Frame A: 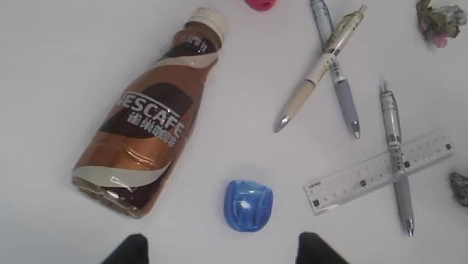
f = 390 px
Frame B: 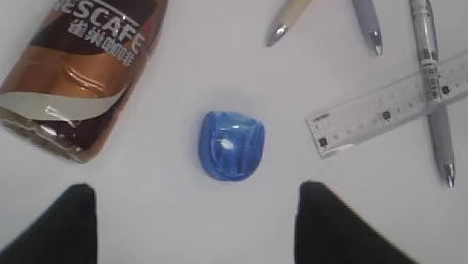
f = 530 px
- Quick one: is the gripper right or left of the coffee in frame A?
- right
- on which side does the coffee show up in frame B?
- left
